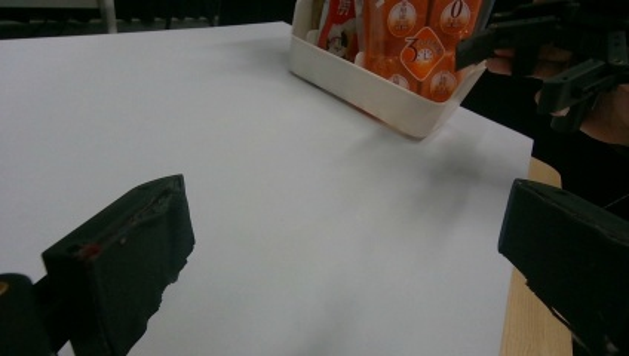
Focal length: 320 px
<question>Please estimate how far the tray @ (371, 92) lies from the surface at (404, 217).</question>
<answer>about 172mm</answer>
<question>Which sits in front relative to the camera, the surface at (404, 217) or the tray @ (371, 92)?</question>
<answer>the surface at (404, 217)</answer>
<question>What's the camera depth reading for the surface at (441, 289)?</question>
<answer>about 217mm</answer>
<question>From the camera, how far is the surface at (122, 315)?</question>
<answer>about 61mm</answer>
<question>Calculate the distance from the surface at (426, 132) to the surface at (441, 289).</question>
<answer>about 208mm</answer>
